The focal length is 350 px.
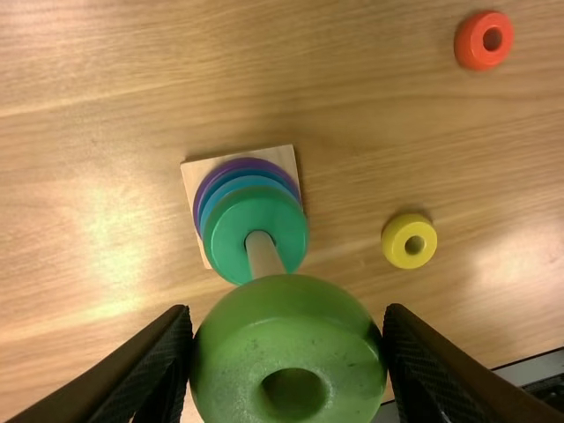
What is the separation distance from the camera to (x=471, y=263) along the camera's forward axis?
0.34 meters

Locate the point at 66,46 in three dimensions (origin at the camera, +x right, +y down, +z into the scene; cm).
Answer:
(-14.7, -11.0, 23.0)

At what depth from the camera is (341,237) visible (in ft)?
1.00

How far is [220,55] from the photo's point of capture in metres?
0.25

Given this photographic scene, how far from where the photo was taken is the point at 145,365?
0.07 meters

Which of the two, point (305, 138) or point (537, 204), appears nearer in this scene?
point (305, 138)

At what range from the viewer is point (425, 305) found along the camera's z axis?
1.118 feet

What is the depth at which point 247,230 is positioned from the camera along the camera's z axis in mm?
184

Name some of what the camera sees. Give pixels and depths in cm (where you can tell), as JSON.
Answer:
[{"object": "peg", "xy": [263, 256], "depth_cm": 15.5}, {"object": "light green ring", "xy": [282, 326]}]

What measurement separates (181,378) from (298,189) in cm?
18.5

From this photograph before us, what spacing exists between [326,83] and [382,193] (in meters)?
0.10

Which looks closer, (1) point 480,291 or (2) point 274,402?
(2) point 274,402

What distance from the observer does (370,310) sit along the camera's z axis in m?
0.33

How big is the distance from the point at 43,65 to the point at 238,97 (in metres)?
0.13

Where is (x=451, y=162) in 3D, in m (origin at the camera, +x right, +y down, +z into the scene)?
(0.149, -0.042, 0.306)

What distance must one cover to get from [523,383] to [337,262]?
11.22 inches

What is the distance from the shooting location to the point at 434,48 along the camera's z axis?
0.908 feet

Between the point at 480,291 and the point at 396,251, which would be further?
the point at 480,291
